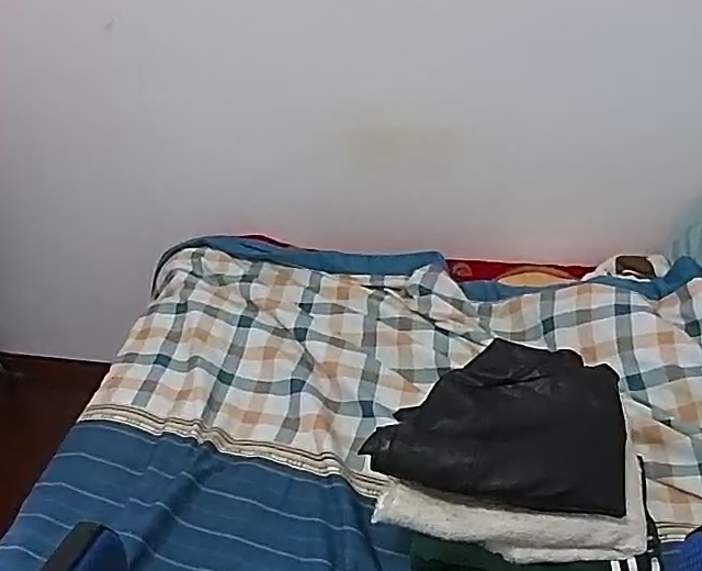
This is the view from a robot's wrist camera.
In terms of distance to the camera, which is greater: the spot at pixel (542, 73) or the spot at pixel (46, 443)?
The spot at pixel (46, 443), I'd say.
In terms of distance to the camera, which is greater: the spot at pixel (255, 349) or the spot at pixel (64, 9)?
The spot at pixel (64, 9), I'd say.
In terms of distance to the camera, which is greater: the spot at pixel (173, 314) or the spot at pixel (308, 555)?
The spot at pixel (173, 314), I'd say.
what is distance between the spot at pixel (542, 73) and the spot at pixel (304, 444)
About 3 feet apart.
